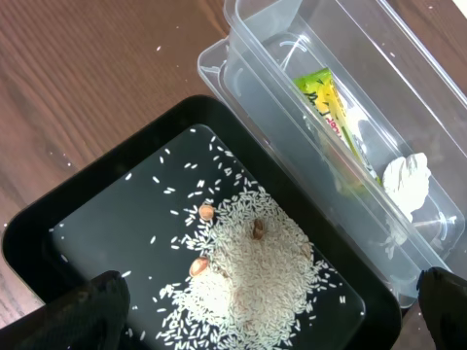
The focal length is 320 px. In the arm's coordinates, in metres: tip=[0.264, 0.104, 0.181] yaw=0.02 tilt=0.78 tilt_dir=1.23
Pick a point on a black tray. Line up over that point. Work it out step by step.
Black tray: pixel (105, 213)
Going straight down, the gripper lands at: (197, 271)
Error right in the image ~ -0.078 m
Error up in the image ~ 0.046 m
Image right, in the arm's axes = (cos(yaw), sin(yaw)) = (cos(0.02), sin(0.02)) = (1.000, 0.020)
Image up, in the arm's axes = (-sin(yaw), cos(yaw)) = (-0.020, 1.000)
Move = error right * image right + error up * image up = -0.078 * (1.000, 0.020) + 0.046 * (-0.020, 1.000) = (-0.079, 0.044) m
Goal = tip + move = (0.264, 0.104) + (-0.079, 0.044) = (0.185, 0.148) m
Length of the move = sqrt((-0.079)**2 + 0.044**2) = 0.090 m
Lined up before moving (within 0.02 m)? 0.090 >= 0.02, so no
